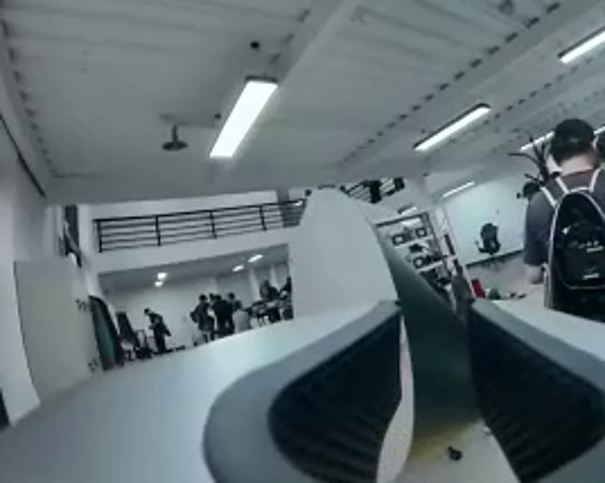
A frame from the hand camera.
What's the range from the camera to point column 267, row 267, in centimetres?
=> Roughly 538.8 centimetres.
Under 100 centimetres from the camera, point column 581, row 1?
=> Nope.
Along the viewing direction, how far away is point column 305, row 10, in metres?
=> Roughly 1.801 metres.
